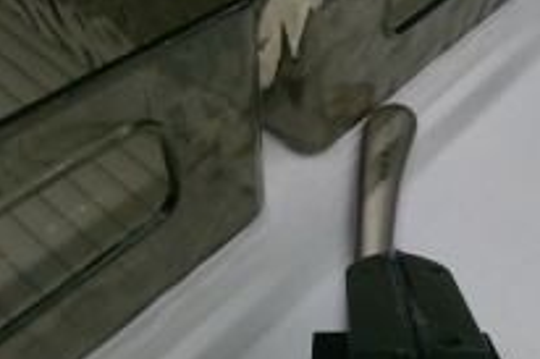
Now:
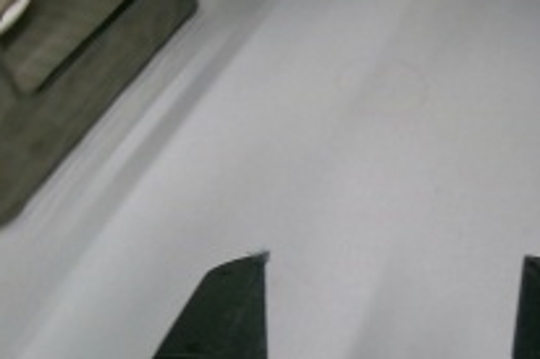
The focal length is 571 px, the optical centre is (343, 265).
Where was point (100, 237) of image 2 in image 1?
[407, 188]
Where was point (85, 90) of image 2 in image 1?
[420, 43]
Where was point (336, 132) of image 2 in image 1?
out of view
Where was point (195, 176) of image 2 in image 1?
[503, 154]
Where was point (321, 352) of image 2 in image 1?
out of view
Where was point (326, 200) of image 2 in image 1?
out of view
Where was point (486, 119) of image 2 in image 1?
out of view
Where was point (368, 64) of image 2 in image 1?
out of view
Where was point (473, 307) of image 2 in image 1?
out of view
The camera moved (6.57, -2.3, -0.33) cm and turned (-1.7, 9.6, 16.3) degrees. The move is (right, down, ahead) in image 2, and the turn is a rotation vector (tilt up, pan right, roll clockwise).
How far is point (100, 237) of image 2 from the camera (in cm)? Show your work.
In image 1: (407, 188)
Lens distortion: small
Corrected for the turn = (407, 188) rotated by (1.7, -9.6, -16.3) degrees = (286, 170)
Shift in x = 286 − 100 = 186 px
Pixels from centre = 286 − 343 = -57 px
Depth = (focal length × move right − pixels from centre × move ahead) / shift = (571 × 6.57 − (-57) × (-0.33)) / 186 = (3751.47 − 18.81) / 186 = 3732.66 / 186 = 20.1 cm
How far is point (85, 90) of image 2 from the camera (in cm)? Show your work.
In image 1: (420, 43)
Lens distortion: small
Corrected for the turn = (420, 43) rotated by (1.7, -9.6, -16.3) degrees = (257, 24)
Shift in x = 257 − 85 = 172 px
Pixels from centre = 257 − 343 = -86 px
Depth = (focal length × move right − pixels from centre × move ahead) / shift = (571 × 6.57 − (-86) × (-0.33)) / 172 = (3751.47 − 28.38) / 172 = 3723.09 / 172 = 21.6 cm
